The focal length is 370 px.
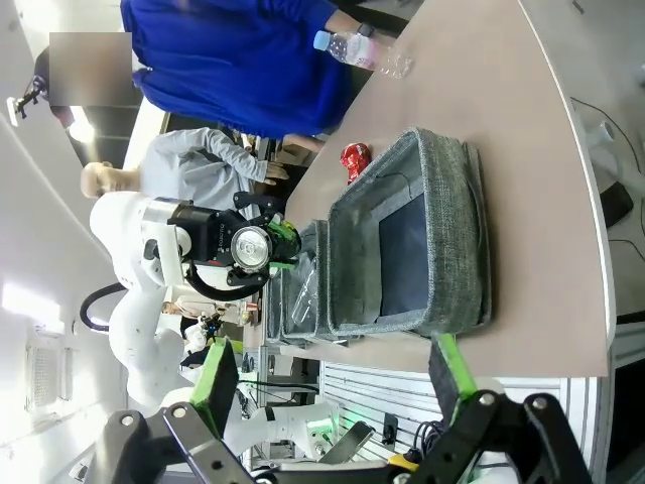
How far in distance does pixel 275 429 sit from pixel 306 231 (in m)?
0.655

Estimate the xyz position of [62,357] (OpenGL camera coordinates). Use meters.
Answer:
(-2.435, -1.010, -2.669)

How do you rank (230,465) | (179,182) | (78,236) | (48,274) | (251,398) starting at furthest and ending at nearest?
(78,236)
(48,274)
(251,398)
(179,182)
(230,465)

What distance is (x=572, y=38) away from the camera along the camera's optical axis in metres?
1.007

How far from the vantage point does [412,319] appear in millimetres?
479

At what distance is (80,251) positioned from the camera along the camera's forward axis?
10.712 feet

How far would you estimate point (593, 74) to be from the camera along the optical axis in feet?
3.176

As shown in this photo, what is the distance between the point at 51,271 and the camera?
2.591 meters

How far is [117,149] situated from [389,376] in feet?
15.021

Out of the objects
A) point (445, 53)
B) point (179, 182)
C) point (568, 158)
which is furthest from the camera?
point (179, 182)

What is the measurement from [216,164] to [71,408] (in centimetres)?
305.8

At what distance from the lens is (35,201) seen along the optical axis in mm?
2277

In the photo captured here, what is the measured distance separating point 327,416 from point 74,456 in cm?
318.3

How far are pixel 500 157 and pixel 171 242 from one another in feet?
1.285

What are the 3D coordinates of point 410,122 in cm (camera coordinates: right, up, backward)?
(14.4, 20.8, -56.0)

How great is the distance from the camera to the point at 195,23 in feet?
2.262

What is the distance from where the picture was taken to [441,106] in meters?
0.476

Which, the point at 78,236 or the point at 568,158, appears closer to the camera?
the point at 568,158

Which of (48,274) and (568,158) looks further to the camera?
(48,274)

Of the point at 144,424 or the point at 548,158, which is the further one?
the point at 548,158

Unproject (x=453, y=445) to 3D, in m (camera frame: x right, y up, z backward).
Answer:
(0.036, -0.054, -0.086)

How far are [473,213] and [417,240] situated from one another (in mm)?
138

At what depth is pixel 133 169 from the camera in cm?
134.1
